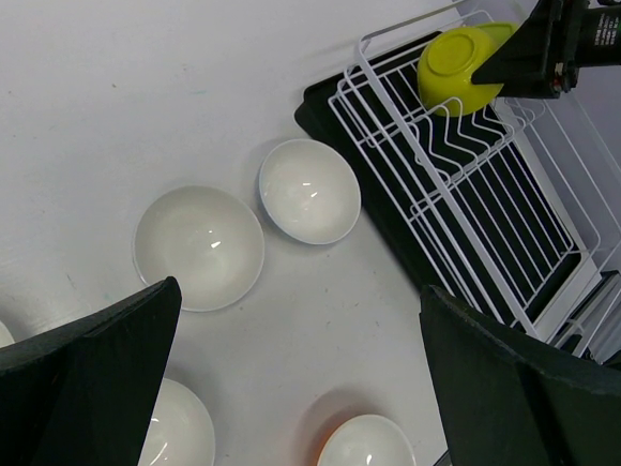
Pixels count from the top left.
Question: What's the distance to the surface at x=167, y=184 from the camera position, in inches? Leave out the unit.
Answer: 17.4

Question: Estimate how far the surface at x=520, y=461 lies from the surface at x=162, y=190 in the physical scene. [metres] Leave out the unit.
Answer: 0.421

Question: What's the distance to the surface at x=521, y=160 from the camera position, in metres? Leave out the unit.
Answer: 0.633

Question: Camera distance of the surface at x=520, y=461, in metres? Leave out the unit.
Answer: 0.075

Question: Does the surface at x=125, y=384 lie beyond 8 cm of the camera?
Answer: yes

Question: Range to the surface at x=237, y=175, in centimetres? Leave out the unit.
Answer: 48.0

